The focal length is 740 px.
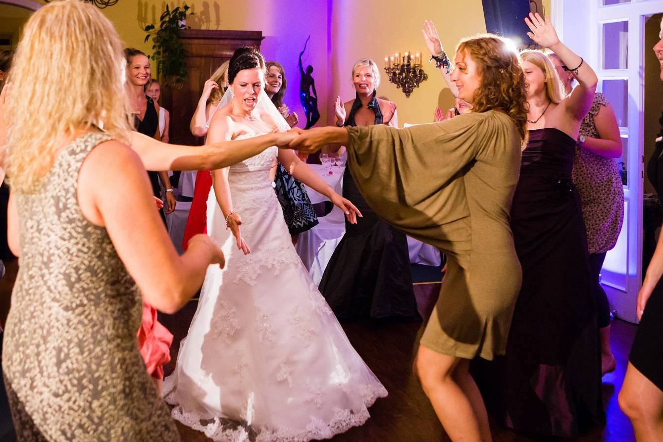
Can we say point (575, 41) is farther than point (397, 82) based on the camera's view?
No

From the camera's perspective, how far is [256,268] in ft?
10.2

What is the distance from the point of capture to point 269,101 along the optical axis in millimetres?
3627

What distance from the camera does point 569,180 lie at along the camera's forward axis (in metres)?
3.21

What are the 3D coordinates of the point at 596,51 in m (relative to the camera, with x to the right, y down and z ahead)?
(1.83, -1.16, 5.21)

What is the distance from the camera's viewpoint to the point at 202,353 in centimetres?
316

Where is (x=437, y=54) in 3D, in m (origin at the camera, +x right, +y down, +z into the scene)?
(0.45, -0.70, 3.17)

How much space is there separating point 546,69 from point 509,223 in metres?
1.12

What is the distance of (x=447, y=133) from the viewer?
87.8 inches

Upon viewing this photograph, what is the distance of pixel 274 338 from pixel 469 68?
1.36 meters

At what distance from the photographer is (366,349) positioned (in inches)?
167

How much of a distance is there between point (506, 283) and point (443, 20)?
5.22 meters

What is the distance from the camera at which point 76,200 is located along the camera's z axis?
4.20 ft

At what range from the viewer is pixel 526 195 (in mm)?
3134

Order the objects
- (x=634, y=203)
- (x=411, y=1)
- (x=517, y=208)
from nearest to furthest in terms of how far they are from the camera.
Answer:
(x=517, y=208), (x=634, y=203), (x=411, y=1)

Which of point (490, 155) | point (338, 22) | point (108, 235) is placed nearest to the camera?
point (108, 235)

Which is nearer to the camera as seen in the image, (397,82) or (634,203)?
(634,203)

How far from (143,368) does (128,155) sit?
1.35 ft

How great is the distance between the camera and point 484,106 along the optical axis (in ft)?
7.59

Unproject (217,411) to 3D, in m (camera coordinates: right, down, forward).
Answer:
(-0.48, 0.80, 3.10)

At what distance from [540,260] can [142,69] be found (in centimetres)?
236

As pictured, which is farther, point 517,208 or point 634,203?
point 634,203

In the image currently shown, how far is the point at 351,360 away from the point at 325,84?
7.46 metres
